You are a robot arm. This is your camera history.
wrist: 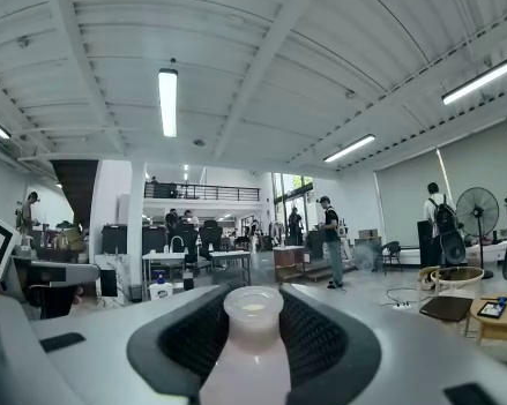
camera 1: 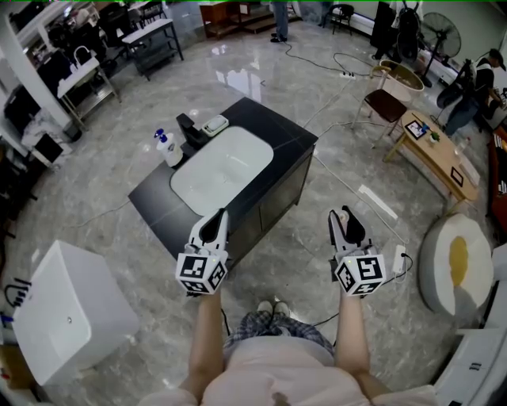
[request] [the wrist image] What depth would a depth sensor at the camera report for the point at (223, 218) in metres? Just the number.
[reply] 6.87
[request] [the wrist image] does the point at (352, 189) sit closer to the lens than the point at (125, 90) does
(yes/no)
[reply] no
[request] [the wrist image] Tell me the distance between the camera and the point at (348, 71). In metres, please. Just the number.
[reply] 1.95
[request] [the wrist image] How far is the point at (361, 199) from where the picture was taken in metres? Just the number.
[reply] 5.34
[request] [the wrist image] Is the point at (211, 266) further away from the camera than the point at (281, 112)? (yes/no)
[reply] yes
